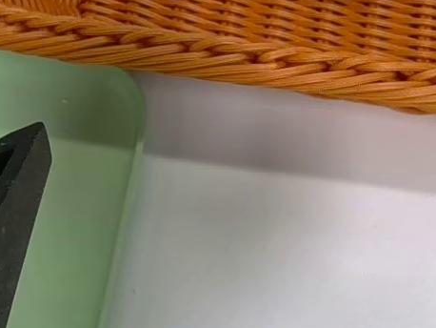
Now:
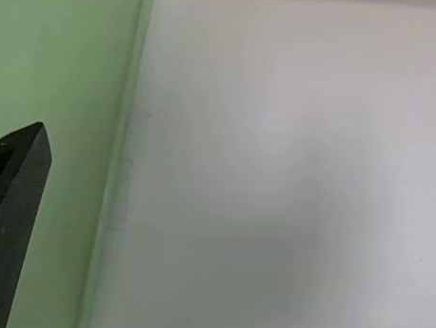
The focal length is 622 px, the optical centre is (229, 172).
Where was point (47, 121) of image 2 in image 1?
[32, 302]
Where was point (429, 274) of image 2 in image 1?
out of view
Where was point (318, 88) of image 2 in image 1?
[299, 271]
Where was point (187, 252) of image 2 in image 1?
out of view
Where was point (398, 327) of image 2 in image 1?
out of view
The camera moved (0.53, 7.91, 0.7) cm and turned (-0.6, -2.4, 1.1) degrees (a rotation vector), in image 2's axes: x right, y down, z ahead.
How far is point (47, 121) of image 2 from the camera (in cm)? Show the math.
Match in image 1: (32, 302)
Lens distortion: small
Corrected for the turn = (32, 302) rotated by (0.6, 2.4, -1.1) degrees = (63, 297)
Shift in y = 297 - 121 = 176 px
Pixels from centre = 297 - 172 = 125 px
Depth = (focal length × move down - pixels from centre × move ahead) / shift = (622 × 7.91 - 125 × 0.7) / 176 = (4920.02 - 87.5) / 176 = 4832.52 / 176 = 27.5 cm
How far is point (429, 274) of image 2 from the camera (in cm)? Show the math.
Match in image 1: out of view, so can't triangulate
Depth ≈ 24.8 cm
